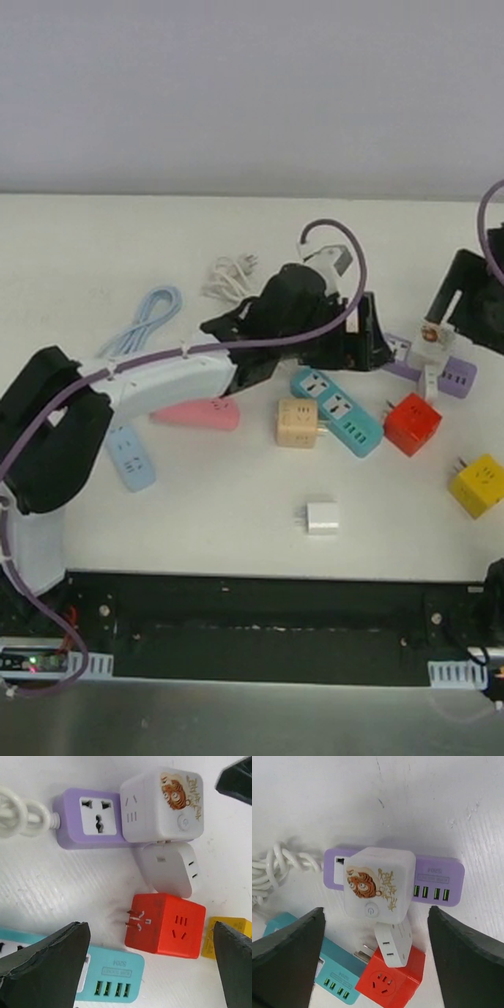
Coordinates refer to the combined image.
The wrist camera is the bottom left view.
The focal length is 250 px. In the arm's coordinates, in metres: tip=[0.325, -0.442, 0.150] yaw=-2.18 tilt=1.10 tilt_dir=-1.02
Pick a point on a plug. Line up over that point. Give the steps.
Plug: at (164, 806)
Where the gripper would land: (68, 922)
Offset right in the picture ~ 0.039 m
Offset up in the picture ~ 0.094 m
Picture right, in the arm's axes = (cos(yaw), sin(yaw)) = (cos(-2.18), sin(-2.18)) = (-0.572, -0.820)
Picture up, in the arm's axes = (-sin(yaw), cos(yaw)) = (0.820, -0.572)
Move = offset right * picture right + offset up * picture up = 0.039 * (-0.572, -0.820) + 0.094 * (0.820, -0.572) = (0.055, -0.086) m
New position = tip + move = (0.325, -0.442) + (0.055, -0.086) = (0.380, -0.528) m
Length of the move = sqrt(0.055**2 + (-0.086)**2) = 0.102 m
Lined up before moving (within 0.02 m)? 0.102 >= 0.02, so no
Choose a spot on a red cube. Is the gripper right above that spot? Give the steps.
Red cube: at (166, 924)
Where the gripper would land: (68, 922)
Offset right in the picture ~ 0.071 m
Offset up in the picture ~ -0.003 m
Picture right, in the arm's axes = (cos(yaw), sin(yaw)) = (cos(-2.18), sin(-2.18)) = (-0.572, -0.820)
Picture up, in the arm's axes = (-sin(yaw), cos(yaw)) = (0.820, -0.572)
Move = offset right * picture right + offset up * picture up = 0.071 * (-0.572, -0.820) + (-0.003) * (0.820, -0.572) = (-0.043, -0.057) m
New position = tip + move = (0.325, -0.442) + (-0.043, -0.057) = (0.282, -0.499) m
Length of the move = sqrt((-0.043)**2 + (-0.057)**2) = 0.071 m
Lined up (within 0.02 m)? 0.071 >= 0.02, so no
